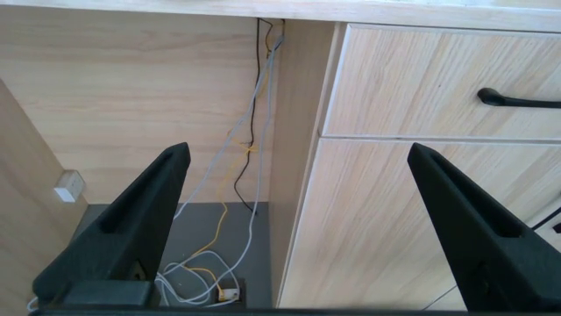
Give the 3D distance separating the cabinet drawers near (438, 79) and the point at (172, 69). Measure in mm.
Roughly 739mm

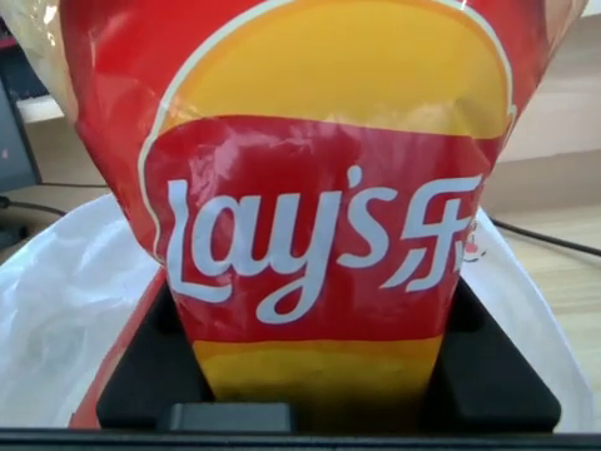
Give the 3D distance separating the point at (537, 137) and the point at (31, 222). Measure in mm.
Roughly 706mm

